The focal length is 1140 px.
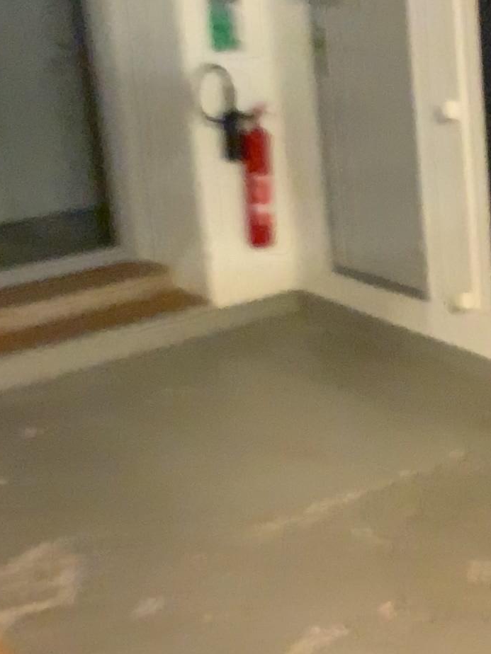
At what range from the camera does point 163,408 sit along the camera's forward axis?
15.7 feet

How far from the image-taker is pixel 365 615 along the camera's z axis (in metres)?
3.06

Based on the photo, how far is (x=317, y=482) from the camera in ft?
12.9

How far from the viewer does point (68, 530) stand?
12.2 ft

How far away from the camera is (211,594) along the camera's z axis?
3.24 metres

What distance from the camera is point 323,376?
16.3 feet

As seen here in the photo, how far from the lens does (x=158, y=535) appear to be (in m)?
3.64

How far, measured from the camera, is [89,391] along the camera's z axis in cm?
504
